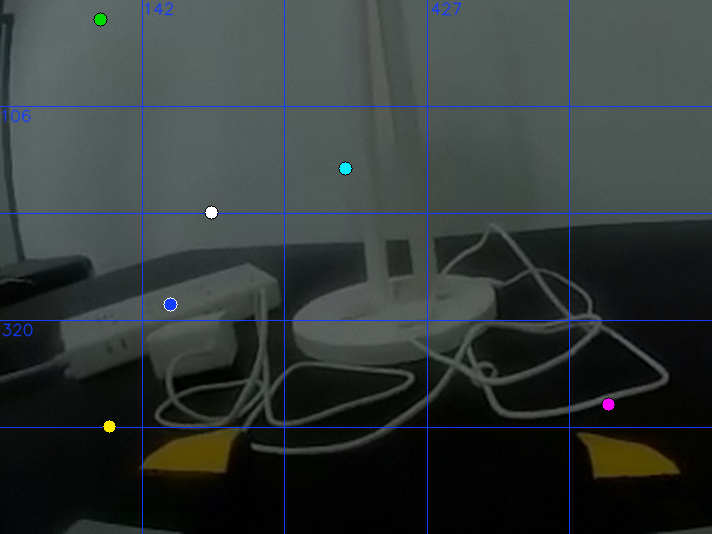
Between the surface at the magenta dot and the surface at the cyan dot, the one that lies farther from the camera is the surface at the cyan dot.
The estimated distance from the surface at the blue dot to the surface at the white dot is 60.3 cm.
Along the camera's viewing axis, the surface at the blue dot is 34.2 cm out.
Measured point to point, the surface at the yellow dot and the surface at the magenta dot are 24.9 cm apart.
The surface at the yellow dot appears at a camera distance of 20.0 cm.
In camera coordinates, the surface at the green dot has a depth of 106.7 cm.
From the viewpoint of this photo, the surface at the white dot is 90.5 cm away.
